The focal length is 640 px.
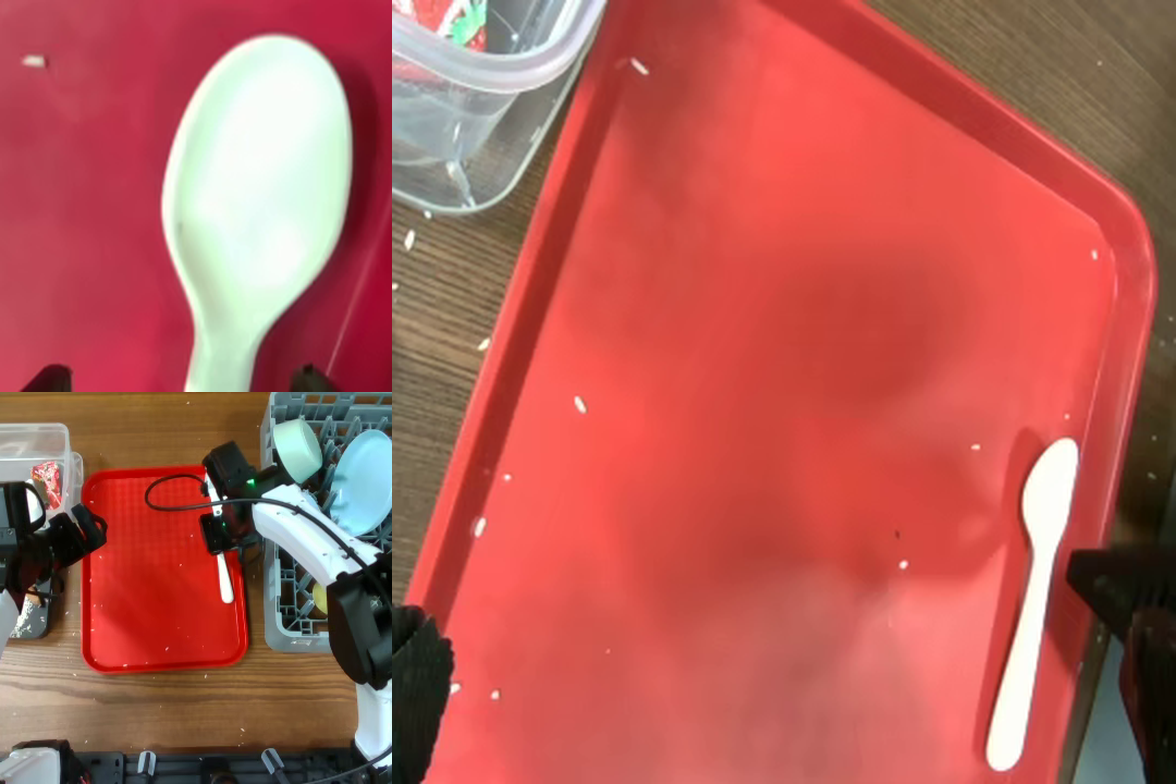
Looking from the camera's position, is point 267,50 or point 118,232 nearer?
point 267,50

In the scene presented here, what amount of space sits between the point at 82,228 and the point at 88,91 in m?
0.028

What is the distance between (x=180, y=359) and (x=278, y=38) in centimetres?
7.0

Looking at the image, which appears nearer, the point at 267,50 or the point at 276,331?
the point at 267,50

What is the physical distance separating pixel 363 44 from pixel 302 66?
0.045ft

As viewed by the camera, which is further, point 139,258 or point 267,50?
point 139,258

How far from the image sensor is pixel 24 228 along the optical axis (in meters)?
0.135

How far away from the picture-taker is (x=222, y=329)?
12.3cm

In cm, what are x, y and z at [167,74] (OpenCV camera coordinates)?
(-0.5, -2.3, 12.1)

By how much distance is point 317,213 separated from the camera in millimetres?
116

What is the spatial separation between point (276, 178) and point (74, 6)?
0.050 meters

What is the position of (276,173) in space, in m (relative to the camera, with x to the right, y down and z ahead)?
(0.014, -0.004, 0.114)

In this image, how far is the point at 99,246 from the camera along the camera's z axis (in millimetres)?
134

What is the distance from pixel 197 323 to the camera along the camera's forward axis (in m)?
0.125

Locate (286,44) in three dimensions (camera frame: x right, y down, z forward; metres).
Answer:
(0.015, -0.026, 0.109)

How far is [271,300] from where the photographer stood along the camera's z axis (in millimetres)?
121

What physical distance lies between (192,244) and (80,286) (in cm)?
3.1

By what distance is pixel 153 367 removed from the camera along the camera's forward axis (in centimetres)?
14.0

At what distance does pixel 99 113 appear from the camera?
4.94 inches

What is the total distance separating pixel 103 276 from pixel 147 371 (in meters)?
0.023

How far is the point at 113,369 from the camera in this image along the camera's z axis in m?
0.141
